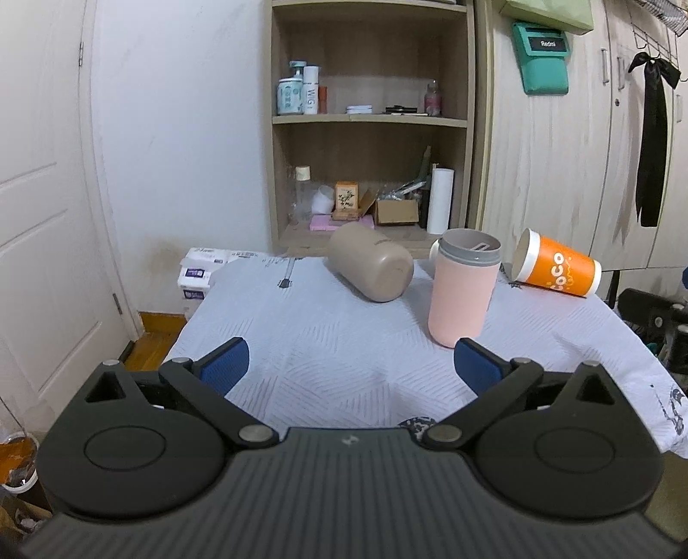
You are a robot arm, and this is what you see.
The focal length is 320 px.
Operator: Which should a helper touch first if told to work through the objects from right to left in this photo, the tan cup at pixel (372, 267) or the orange cup at pixel (557, 269)?
Robot: the orange cup
Operator: If this photo were rotated a quarter turn clockwise, would the tan cup at pixel (372, 267) end up below or above the orange cup at pixel (557, 269)?
Robot: above
Operator: Poking the pink cup at pixel (462, 288) so it moves toward the image's vertical centre line: right or left side?
Robot: right
